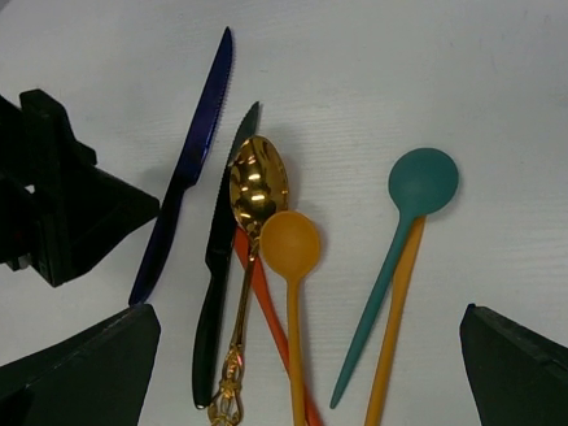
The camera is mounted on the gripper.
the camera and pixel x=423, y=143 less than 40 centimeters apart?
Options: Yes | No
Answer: Yes
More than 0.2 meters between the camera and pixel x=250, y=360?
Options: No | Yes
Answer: Yes
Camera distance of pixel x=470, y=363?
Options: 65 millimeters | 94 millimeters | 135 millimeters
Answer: 135 millimeters
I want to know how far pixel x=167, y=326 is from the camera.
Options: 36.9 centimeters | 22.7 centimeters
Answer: 36.9 centimeters
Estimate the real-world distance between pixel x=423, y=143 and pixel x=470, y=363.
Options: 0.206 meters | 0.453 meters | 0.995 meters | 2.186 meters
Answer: 0.206 meters
